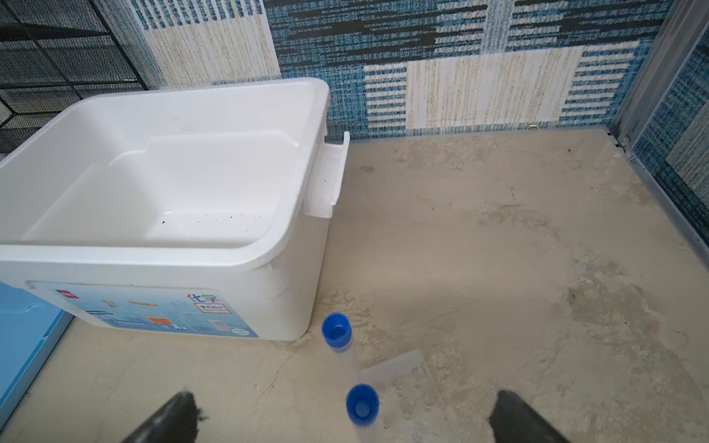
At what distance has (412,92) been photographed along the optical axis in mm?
542

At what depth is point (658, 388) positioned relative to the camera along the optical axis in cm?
27.6

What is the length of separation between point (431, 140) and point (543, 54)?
194mm

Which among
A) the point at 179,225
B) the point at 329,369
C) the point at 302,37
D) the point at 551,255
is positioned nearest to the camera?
the point at 329,369

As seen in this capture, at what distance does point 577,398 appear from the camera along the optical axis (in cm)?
27.6

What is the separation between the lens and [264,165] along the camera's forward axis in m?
0.412

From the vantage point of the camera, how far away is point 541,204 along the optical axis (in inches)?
16.76

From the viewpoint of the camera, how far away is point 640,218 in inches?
15.54

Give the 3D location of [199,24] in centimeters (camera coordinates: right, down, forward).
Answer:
(-24.4, -28.9, 49.8)

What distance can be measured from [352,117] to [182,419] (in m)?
0.548

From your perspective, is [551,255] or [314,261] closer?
[314,261]

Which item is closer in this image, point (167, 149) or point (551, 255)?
point (551, 255)

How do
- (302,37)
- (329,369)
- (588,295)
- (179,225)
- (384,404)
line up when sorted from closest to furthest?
1. (384,404)
2. (329,369)
3. (588,295)
4. (179,225)
5. (302,37)

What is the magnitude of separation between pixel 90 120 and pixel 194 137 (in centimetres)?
12.6

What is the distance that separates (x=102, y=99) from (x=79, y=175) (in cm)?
9.1

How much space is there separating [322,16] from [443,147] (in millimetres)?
264

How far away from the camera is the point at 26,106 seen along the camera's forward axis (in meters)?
0.593

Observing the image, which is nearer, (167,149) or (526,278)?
(526,278)

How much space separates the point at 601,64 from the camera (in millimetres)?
491

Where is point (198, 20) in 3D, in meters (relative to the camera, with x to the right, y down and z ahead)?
(-0.244, -0.293, 0.494)

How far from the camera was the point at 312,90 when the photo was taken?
33.8cm

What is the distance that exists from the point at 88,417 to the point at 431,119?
60.4cm

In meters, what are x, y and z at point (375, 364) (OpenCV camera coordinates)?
(0.021, 0.135, 0.312)
